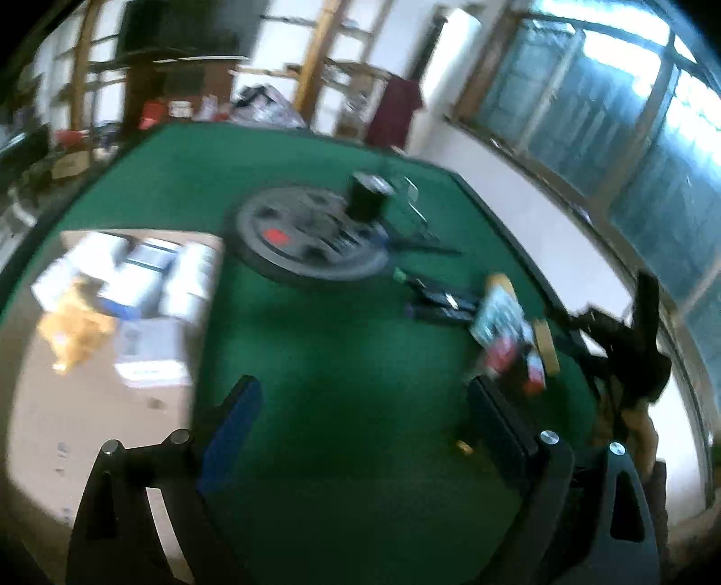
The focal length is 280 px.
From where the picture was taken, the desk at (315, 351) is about 210 mm away.
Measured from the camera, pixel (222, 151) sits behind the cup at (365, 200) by 70 mm.
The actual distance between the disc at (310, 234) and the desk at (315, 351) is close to 149 mm.
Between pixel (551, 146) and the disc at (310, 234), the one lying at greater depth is pixel (551, 146).
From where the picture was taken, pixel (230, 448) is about 74 mm away.
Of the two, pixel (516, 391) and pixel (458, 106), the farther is pixel (458, 106).
